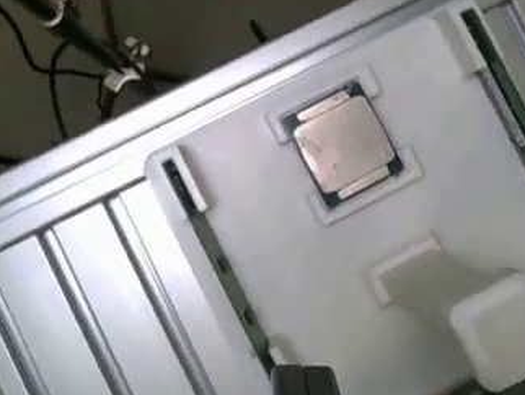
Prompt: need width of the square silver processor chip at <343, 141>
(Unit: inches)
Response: Probably around 1.7 inches.

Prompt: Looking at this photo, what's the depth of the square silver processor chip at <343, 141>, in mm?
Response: That's 326 millimeters.

